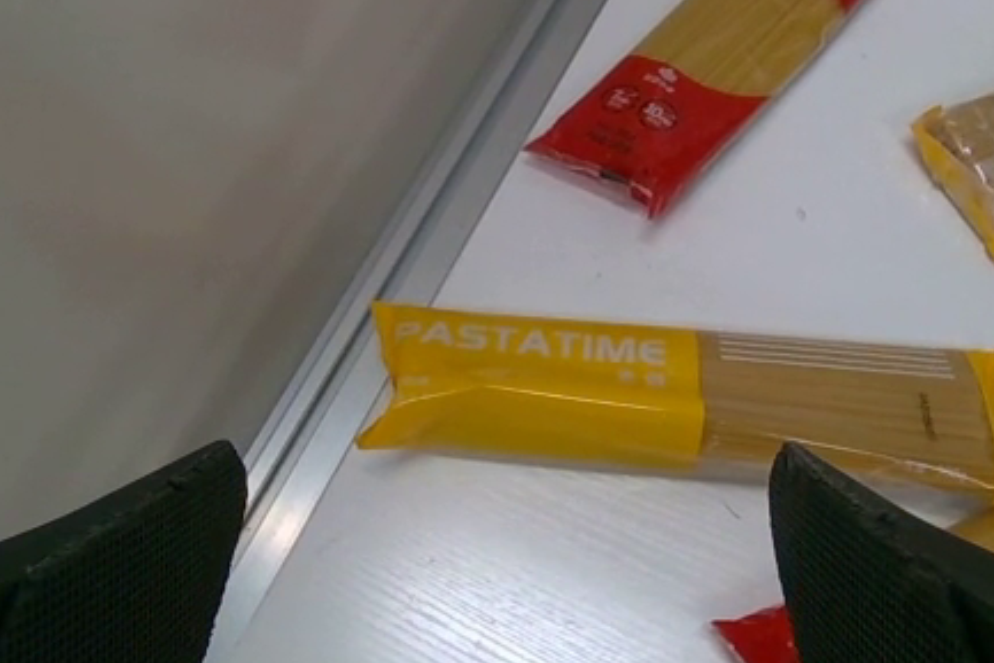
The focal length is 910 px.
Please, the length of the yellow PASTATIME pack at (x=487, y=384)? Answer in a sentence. Physically, the yellow PASTATIME pack at (x=487, y=384) is about 14.0 centimetres in length.
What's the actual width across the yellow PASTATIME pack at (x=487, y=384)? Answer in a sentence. Side to side, the width of the yellow PASTATIME pack at (x=487, y=384) is about 6.9 centimetres.
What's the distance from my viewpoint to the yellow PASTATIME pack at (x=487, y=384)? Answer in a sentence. The z-distance from the camera to the yellow PASTATIME pack at (x=487, y=384) is 40.9 centimetres.
